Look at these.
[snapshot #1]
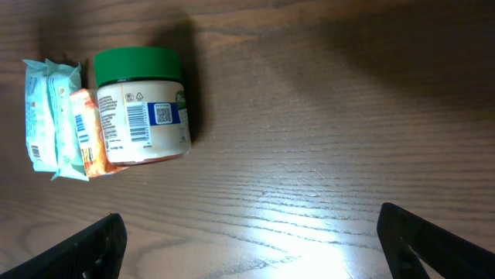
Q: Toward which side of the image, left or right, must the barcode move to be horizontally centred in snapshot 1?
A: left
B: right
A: B
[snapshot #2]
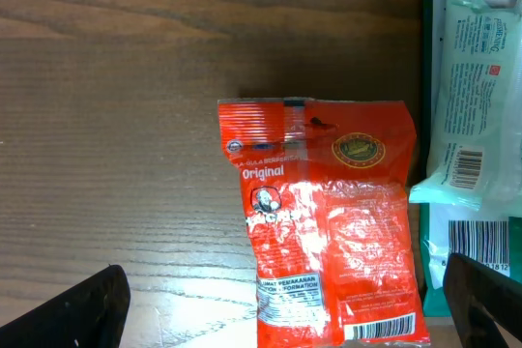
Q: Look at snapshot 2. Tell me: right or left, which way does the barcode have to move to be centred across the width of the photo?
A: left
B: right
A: A
